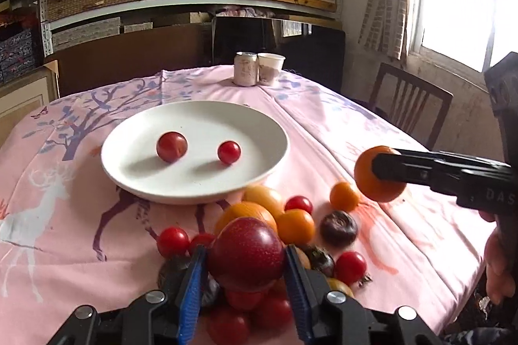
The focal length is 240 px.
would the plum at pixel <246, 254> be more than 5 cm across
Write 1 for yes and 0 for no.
0
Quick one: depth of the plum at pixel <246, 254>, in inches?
4.0 in or so.
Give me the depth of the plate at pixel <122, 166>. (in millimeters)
292 mm.
